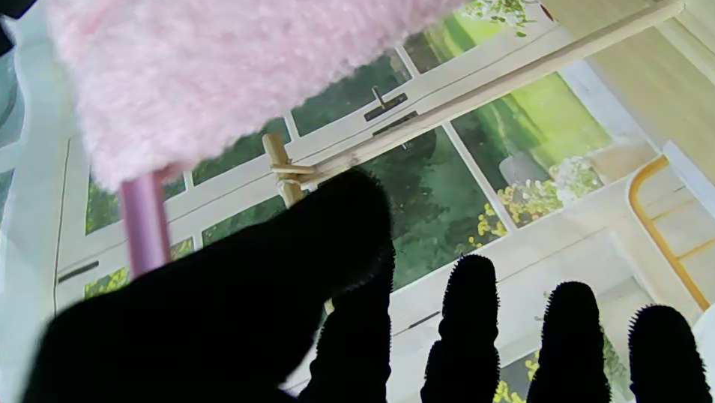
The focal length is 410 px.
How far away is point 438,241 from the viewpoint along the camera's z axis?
1.730ft

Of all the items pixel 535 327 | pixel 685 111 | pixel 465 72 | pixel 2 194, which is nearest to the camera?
pixel 685 111

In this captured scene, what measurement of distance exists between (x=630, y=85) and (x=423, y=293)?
12.98 inches

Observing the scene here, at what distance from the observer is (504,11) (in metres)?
0.619

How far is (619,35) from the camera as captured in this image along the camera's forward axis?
31.8 cm

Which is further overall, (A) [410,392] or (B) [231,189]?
(B) [231,189]

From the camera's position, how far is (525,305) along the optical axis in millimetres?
465

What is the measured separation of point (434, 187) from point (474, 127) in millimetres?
109

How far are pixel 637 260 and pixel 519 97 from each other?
0.896 ft

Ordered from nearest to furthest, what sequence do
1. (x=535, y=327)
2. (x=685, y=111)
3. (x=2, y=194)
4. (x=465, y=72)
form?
(x=685, y=111) → (x=535, y=327) → (x=465, y=72) → (x=2, y=194)

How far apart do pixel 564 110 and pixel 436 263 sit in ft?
0.925

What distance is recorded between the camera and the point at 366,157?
35.2 centimetres

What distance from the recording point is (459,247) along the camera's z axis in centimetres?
51.7

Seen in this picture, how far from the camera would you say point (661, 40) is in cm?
32.9

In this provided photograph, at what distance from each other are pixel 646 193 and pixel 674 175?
0.041 m

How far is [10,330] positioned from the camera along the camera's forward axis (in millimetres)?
638

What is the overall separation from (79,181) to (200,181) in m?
0.221

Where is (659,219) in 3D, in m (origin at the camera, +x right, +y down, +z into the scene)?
(0.369, 0.022, 0.461)

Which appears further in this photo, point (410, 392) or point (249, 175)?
point (249, 175)

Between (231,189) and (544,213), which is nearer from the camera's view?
(544,213)

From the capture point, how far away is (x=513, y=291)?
0.474 meters

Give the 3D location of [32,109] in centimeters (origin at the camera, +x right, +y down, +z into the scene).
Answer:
(-61.8, -17.3, 86.3)

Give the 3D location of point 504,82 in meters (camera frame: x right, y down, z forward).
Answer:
(0.123, -0.098, 0.332)
